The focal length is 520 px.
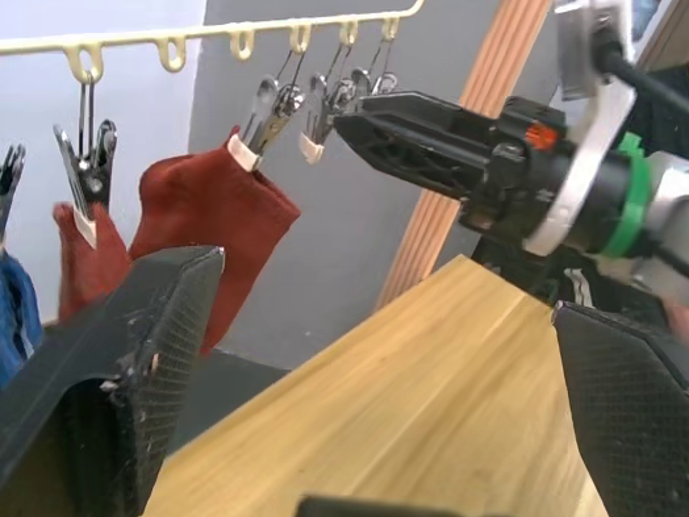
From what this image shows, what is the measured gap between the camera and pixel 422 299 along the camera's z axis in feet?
1.84

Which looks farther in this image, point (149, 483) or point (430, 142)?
point (430, 142)

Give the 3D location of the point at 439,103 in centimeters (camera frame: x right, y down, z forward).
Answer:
(4.2, -6.9, 22.9)

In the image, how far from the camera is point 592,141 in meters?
0.21

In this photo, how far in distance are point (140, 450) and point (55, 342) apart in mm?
17

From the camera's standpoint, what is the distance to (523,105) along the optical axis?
0.23m

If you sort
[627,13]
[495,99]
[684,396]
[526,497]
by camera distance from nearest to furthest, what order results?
[684,396] → [627,13] → [526,497] → [495,99]

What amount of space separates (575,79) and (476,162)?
51 millimetres

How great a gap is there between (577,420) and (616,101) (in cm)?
15.5

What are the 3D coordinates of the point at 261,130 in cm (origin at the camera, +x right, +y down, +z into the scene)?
(-4.0, -6.1, 24.8)

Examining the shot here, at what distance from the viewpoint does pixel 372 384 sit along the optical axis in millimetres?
439

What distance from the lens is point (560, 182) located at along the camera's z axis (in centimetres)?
21.2

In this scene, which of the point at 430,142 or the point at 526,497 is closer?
the point at 430,142

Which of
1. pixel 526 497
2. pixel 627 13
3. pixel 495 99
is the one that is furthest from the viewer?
pixel 495 99

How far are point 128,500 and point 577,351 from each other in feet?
0.27

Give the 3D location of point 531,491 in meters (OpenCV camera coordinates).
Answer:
(0.134, 0.166, 0.360)

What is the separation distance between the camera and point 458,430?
40.3 centimetres

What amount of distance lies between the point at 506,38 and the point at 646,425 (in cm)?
46.1

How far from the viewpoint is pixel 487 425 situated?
409 mm

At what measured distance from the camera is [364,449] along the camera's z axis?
0.38 meters

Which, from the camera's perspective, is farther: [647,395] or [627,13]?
[627,13]

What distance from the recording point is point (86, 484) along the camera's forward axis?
6.5 cm

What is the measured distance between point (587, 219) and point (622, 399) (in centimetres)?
15.6
